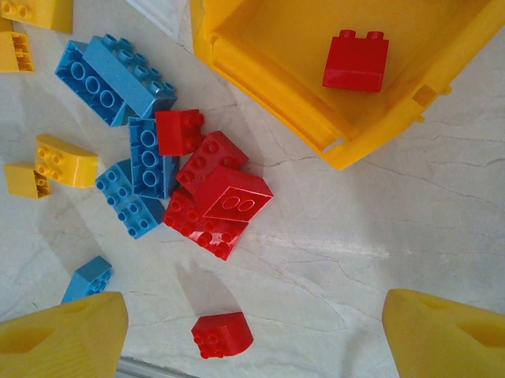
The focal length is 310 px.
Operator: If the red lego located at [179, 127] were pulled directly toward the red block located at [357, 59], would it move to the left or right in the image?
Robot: right
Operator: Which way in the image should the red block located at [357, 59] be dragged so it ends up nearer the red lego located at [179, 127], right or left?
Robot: left
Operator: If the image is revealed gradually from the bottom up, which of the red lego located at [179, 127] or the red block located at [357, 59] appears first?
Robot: the red lego
